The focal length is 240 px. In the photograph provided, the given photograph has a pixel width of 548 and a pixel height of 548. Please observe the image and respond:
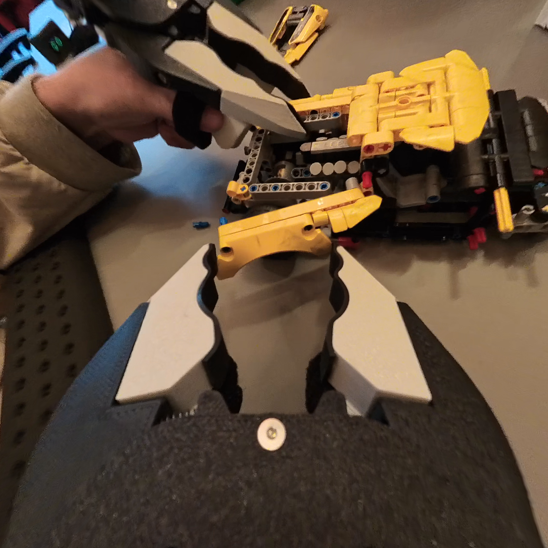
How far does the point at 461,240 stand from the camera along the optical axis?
0.15 m

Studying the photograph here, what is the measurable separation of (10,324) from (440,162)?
1.262 ft

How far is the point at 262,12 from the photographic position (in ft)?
1.21

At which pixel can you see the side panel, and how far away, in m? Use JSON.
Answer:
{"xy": [287, 230], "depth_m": 0.131}

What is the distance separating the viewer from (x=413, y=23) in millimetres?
246

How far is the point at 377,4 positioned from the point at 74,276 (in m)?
0.46

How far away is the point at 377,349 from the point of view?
0.236 ft

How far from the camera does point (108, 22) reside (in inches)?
5.74

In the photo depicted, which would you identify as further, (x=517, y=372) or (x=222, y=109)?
(x=222, y=109)

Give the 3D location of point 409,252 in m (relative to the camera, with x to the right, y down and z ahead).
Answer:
(0.093, -0.015, 0.160)

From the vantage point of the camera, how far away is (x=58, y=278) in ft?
0.80

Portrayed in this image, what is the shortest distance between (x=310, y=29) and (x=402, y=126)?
0.912ft

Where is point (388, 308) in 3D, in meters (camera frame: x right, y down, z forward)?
(0.042, 0.013, 0.087)

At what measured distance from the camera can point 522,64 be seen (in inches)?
7.33

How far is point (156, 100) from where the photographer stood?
0.574 feet

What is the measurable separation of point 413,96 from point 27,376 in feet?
1.11

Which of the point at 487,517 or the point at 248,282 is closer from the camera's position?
the point at 487,517

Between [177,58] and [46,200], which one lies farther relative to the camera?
[46,200]
